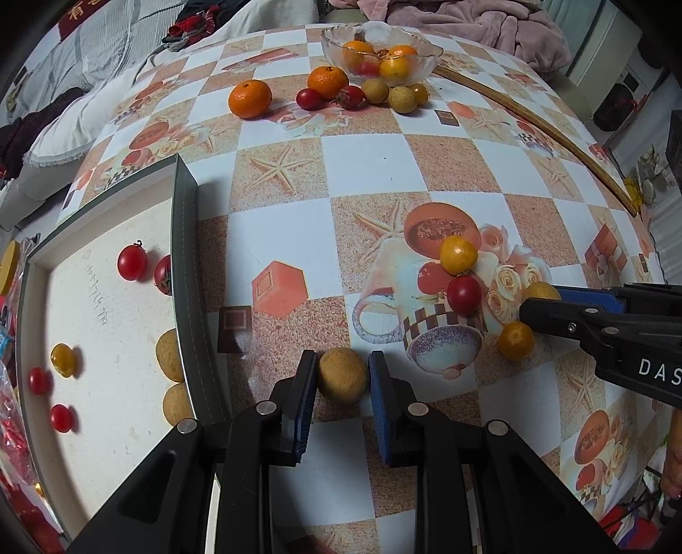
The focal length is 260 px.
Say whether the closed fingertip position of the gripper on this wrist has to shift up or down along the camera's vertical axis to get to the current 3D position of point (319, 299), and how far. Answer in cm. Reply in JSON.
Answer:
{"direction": "up", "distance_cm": 3.0}

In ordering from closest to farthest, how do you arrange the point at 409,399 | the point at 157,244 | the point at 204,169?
the point at 409,399
the point at 157,244
the point at 204,169

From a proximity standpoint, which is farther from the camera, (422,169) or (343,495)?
(422,169)

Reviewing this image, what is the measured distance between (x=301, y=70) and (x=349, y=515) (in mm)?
390

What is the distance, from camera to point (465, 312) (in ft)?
0.418

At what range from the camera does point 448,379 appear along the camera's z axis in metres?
0.127

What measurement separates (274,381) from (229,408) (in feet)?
0.099

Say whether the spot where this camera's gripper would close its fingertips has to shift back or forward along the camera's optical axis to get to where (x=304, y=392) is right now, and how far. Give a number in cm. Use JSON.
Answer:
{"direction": "back", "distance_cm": 4.3}

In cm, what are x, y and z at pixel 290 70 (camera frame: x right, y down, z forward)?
(-6.1, -25.3, 21.8)

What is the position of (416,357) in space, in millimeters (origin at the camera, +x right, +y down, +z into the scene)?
(38, 35, 131)

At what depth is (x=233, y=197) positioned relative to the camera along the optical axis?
0.159 metres

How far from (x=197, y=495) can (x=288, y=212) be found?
0.491 ft

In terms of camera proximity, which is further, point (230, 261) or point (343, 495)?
point (230, 261)

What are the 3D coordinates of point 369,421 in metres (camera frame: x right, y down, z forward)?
(0.013, 0.065, 0.120)

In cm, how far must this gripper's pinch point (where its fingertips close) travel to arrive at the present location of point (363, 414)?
3.0

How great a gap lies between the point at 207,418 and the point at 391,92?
0.866 feet

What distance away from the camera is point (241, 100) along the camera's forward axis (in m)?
0.164

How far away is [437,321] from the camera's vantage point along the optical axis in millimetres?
137

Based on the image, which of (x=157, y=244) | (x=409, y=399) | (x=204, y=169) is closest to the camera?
(x=409, y=399)

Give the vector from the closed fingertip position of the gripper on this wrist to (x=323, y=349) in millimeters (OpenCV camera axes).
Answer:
(-10, -5, 0)

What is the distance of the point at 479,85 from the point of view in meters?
0.215

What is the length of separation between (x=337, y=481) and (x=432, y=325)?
3.86 inches

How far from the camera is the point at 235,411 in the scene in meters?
0.119

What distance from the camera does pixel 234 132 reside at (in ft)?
0.593

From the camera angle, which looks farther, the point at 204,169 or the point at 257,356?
the point at 204,169

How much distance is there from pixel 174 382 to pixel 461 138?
279 millimetres

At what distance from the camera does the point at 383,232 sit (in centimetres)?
15.2
